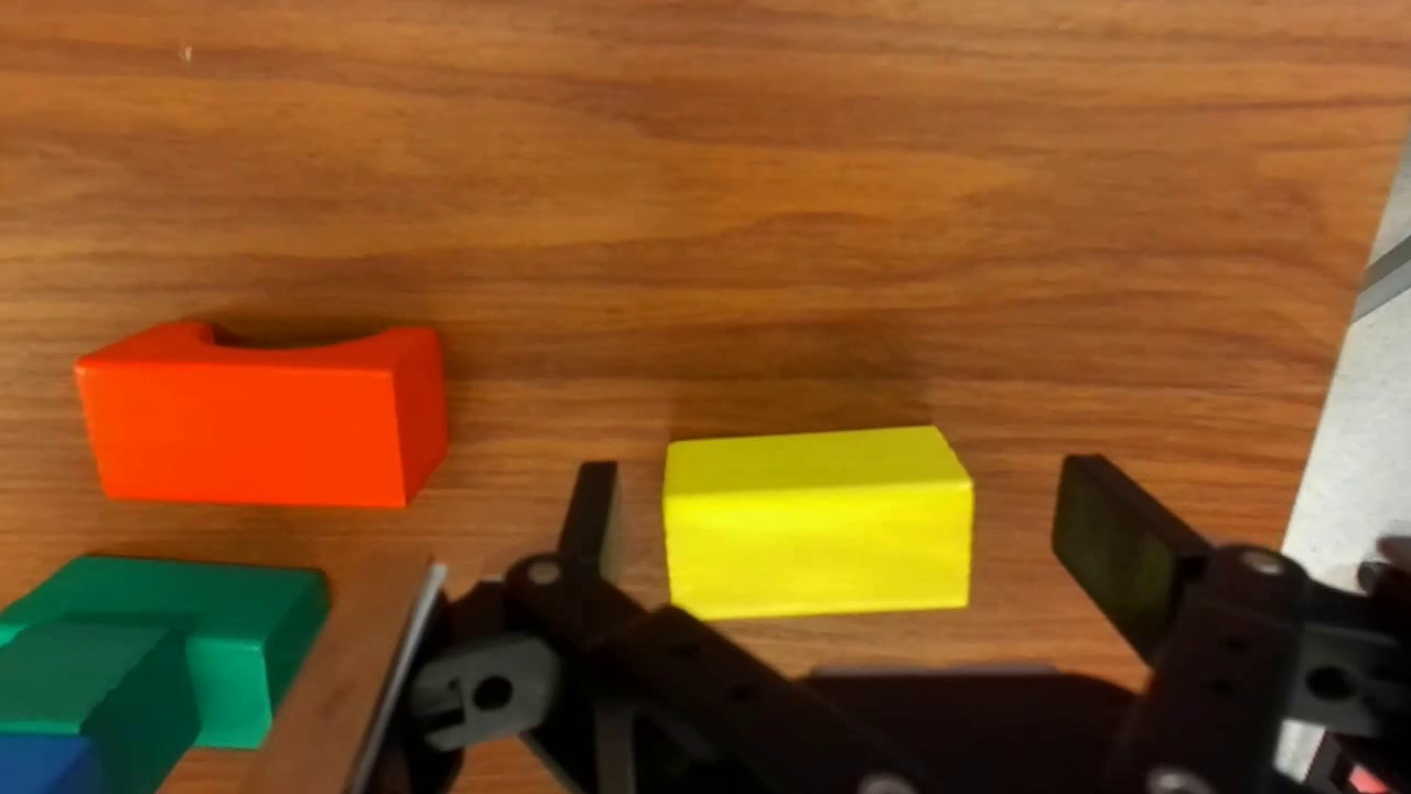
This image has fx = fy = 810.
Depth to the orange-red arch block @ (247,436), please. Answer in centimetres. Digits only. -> 15.5
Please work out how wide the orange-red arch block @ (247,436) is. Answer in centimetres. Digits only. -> 3.1
